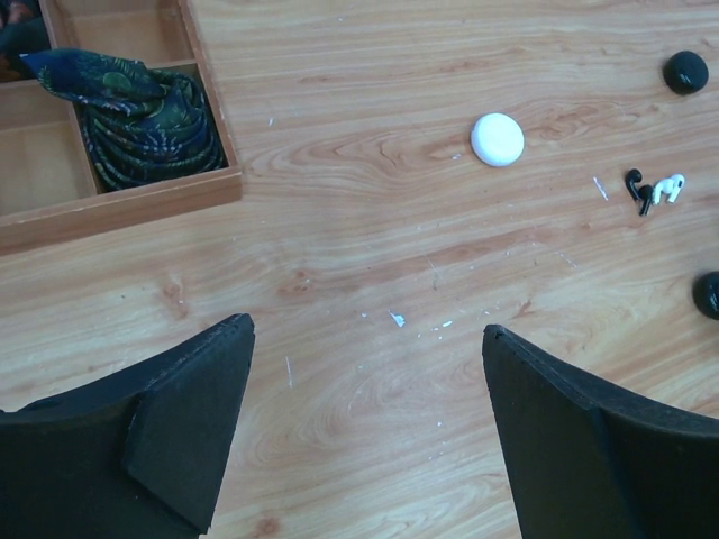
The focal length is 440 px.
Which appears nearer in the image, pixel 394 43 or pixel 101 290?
pixel 101 290

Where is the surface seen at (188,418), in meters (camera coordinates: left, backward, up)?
(0.040, -0.099, -0.033)

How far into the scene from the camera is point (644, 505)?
6.2 centimetres

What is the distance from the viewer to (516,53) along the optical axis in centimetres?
44.2

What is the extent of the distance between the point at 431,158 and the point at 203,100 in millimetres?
193

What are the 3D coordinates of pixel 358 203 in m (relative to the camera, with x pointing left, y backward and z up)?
(0.006, -0.363, 0.057)

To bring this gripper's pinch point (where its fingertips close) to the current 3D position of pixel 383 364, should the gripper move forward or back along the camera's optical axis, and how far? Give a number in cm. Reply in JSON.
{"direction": "forward", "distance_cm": 19.0}

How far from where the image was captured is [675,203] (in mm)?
455

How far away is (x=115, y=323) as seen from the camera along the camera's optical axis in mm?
298

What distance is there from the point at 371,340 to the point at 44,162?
0.266 m

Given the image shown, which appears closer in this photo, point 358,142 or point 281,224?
point 281,224

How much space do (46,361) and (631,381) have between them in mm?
465

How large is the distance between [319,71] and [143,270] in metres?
0.221

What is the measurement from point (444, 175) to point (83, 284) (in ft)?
0.964

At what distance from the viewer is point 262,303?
32.6 centimetres

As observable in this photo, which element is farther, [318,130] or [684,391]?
[684,391]

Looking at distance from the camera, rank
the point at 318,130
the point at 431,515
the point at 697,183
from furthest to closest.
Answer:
the point at 697,183
the point at 318,130
the point at 431,515

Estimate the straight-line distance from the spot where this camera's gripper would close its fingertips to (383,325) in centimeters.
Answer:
19.9

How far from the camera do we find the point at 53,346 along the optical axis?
11.25 inches

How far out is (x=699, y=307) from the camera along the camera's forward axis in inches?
16.85

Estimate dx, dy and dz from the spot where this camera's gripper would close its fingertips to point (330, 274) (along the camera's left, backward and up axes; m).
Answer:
(0.027, -0.195, 0.018)

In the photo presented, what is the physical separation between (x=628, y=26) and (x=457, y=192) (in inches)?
12.62

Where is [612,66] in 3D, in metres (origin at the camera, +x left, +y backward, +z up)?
(-0.269, -0.474, 0.226)

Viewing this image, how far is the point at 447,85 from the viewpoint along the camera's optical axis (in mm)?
411

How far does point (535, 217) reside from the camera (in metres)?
0.405

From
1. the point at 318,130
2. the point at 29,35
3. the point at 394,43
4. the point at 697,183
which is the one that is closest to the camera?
the point at 29,35

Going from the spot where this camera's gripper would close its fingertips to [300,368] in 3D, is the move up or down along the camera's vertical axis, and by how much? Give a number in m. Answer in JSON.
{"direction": "down", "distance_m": 0.052}
